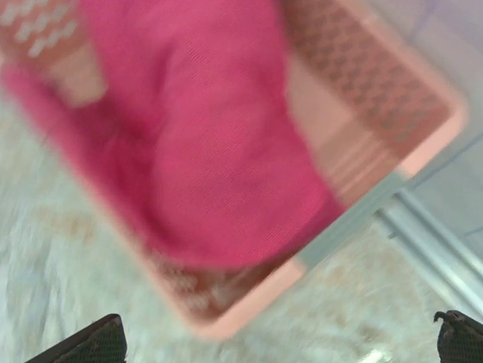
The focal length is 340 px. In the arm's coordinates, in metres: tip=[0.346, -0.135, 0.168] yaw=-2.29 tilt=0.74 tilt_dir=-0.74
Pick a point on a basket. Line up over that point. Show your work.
Basket: pixel (256, 304)
Where the gripper would land: (277, 317)
Error right in the picture ≈ -0.011 m
Error up in the picture ≈ 0.009 m
Picture right, in the arm's axes = (cos(yaw), sin(yaw)) = (cos(-2.29), sin(-2.29)) = (-0.659, -0.752)
Picture up, in the arm's axes = (-sin(yaw), cos(yaw)) = (0.752, -0.659)
Move = error right · picture right + error up · picture up = -0.011 · (-0.659, -0.752) + 0.009 · (0.752, -0.659) = (0.014, 0.002) m
Target = tip + move = (0.346, -0.135) + (0.014, 0.002) = (0.360, -0.133) m
Distance to move = √(0.014² + 0.002²) = 0.014 m
Lined up already (within 0.02 m)? 0.014 < 0.02, so yes
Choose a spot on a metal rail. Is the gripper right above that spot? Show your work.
Metal rail: pixel (443, 251)
Where the gripper would land: (277, 317)
Error right in the picture ≈ 0.135 m
Error up in the picture ≈ 0.049 m
Picture right, in the arm's axes = (cos(yaw), sin(yaw)) = (cos(-2.29), sin(-2.29)) = (-0.659, -0.752)
Picture up, in the arm's axes = (-sin(yaw), cos(yaw)) = (0.752, -0.659)
Move = error right · picture right + error up · picture up = 0.135 · (-0.659, -0.752) + 0.049 · (0.752, -0.659) = (-0.052, -0.134) m
Target = tip + move = (0.346, -0.135) + (-0.052, -0.134) = (0.294, -0.269) m
Distance to move = √((-0.052)² + (-0.134)²) = 0.144 m
Lined up (within 0.02 m)? 0.144 ≥ 0.02, so no
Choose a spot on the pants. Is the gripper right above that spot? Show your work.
Pants: pixel (212, 146)
Where the gripper would land: (277, 317)
Error right in the picture ≈ -0.035 m
Error up in the picture ≈ 0.090 m
Picture right, in the arm's axes = (cos(yaw), sin(yaw)) = (cos(-2.29), sin(-2.29)) = (-0.659, -0.752)
Picture up, in the arm's axes = (-sin(yaw), cos(yaw)) = (0.752, -0.659)
Move = error right · picture right + error up · picture up = -0.035 · (-0.659, -0.752) + 0.090 · (0.752, -0.659) = (0.091, -0.033) m
Target = tip + move = (0.346, -0.135) + (0.091, -0.033) = (0.437, -0.168) m
Distance to move = √(0.091² + (-0.033)²) = 0.097 m
Lined up (within 0.02 m)? 0.097 ≥ 0.02, so no
